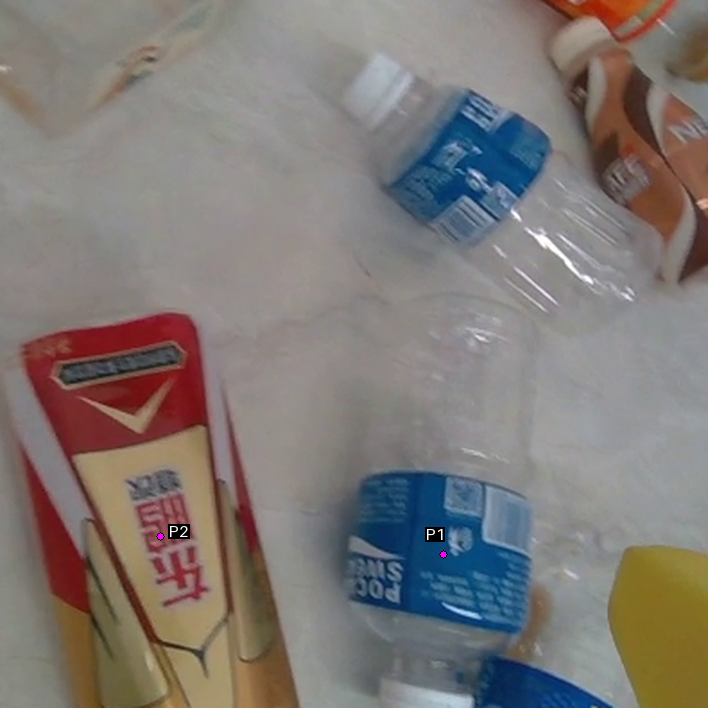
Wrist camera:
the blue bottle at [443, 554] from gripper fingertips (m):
0.156
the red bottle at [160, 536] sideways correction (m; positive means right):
-0.026
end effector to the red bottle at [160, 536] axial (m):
0.079
